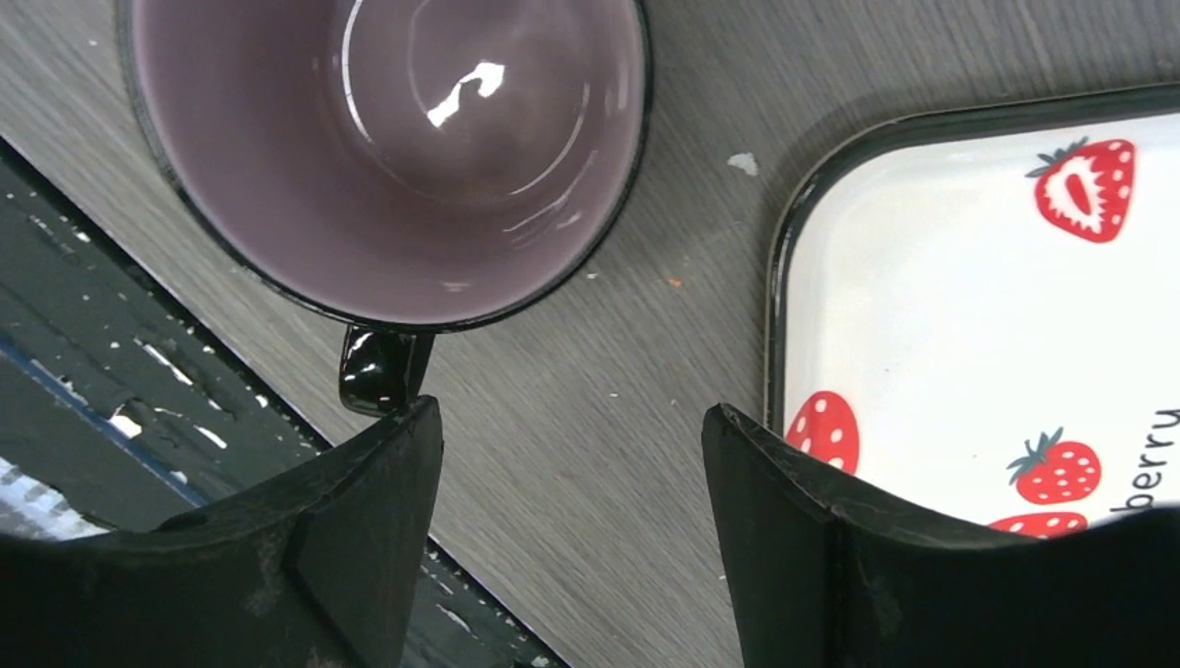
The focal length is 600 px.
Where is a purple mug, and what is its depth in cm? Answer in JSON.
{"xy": [395, 139], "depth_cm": 18.6}
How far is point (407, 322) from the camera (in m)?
0.119
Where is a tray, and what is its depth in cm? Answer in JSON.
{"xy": [973, 319], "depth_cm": 21.8}
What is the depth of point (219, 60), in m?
0.112
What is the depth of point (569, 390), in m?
0.234
